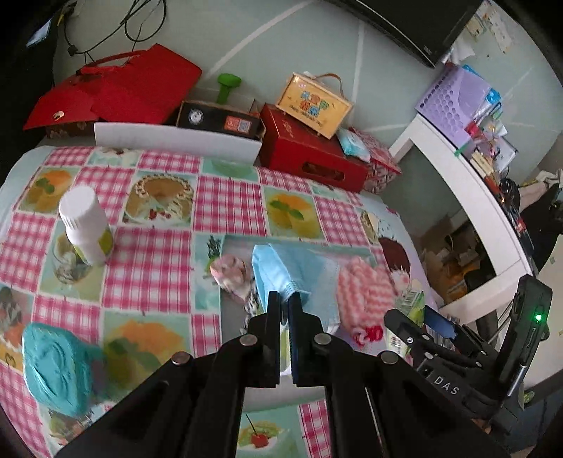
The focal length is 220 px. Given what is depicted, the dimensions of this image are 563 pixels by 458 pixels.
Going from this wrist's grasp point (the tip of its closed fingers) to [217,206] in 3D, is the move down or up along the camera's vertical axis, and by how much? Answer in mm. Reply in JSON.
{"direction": "up", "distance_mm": 95}

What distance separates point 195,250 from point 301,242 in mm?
178

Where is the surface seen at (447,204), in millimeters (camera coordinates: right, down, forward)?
(1281, -293, 1276)

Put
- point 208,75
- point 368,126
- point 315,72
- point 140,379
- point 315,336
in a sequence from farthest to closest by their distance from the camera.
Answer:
point 368,126 > point 315,72 > point 208,75 > point 140,379 > point 315,336

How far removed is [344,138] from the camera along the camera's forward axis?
0.61 metres

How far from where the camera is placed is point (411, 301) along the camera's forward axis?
0.19m

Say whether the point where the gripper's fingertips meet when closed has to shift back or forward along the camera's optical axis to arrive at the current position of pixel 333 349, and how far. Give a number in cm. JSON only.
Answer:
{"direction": "back", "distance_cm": 5.9}

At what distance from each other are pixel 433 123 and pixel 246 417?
0.97 m

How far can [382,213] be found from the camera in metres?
0.57

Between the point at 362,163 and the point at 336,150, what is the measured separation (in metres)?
0.10

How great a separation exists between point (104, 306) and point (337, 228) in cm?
44.1

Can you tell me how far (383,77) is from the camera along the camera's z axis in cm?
55.3

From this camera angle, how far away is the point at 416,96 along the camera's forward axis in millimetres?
604

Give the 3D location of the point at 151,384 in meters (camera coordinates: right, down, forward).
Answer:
(-0.043, 0.047, 0.051)

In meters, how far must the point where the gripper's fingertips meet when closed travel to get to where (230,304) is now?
0.16

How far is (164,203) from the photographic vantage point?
309 millimetres

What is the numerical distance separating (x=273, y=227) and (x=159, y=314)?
0.23 metres

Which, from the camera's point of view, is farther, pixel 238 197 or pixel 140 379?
pixel 238 197

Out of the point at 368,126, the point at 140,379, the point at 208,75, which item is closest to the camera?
the point at 140,379

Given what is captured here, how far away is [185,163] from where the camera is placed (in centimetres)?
36.6

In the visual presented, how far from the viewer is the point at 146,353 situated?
19.0 cm

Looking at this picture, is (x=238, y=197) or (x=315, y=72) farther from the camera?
(x=315, y=72)

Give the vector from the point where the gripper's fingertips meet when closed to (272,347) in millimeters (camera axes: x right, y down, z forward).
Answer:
(-3, 7, -51)

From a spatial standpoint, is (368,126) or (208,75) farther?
(368,126)

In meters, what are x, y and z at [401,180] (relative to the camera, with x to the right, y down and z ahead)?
(0.679, -0.348, 1.039)

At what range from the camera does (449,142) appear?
1.687 feet

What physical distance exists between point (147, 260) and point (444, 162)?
850 millimetres
